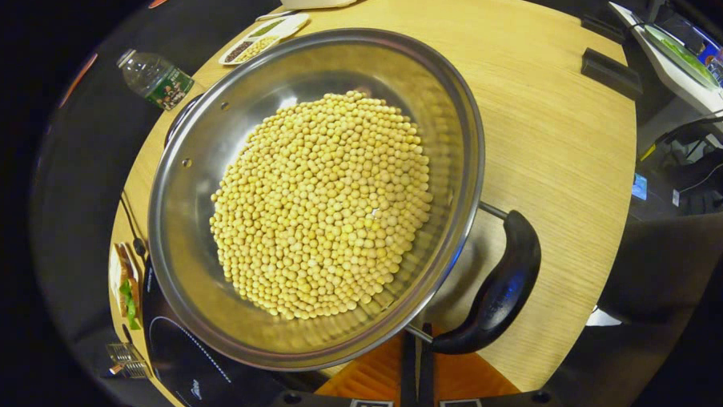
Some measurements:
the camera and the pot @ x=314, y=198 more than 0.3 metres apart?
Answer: No
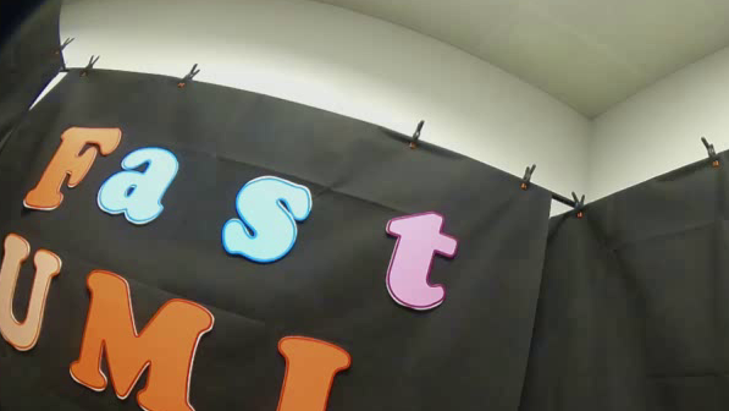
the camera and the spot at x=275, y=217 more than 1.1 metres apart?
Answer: No
